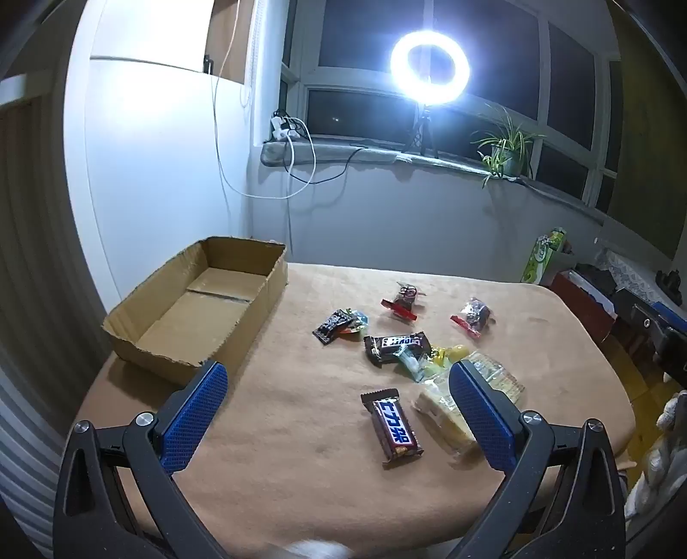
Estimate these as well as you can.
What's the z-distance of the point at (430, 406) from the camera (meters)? 0.228
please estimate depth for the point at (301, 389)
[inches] 10.3
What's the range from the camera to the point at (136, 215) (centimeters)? 30.9
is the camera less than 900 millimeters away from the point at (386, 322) yes
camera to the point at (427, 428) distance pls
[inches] 9.0
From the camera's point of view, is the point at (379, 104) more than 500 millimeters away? yes
